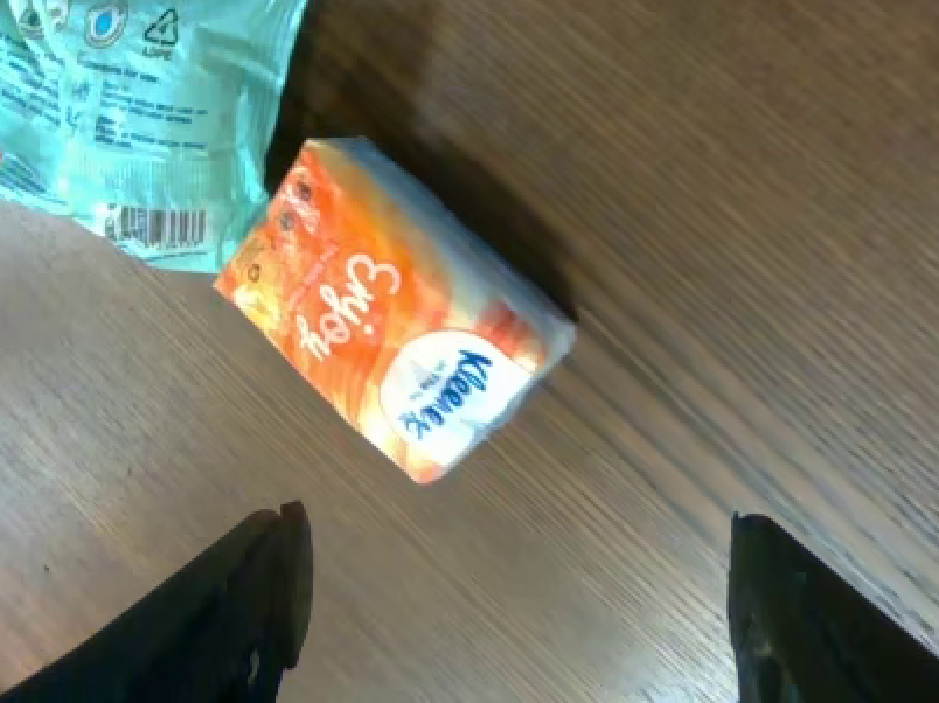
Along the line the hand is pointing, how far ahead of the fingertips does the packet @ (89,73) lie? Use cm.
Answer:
~10.5 cm.
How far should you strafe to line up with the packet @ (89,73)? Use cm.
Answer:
Left by 9.5 cm.
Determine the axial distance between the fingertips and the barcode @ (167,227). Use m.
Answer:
~0.100 m.
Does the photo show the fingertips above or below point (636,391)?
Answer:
Below.
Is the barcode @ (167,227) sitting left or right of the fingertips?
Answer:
Left.
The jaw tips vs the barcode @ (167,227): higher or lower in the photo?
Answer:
Lower.
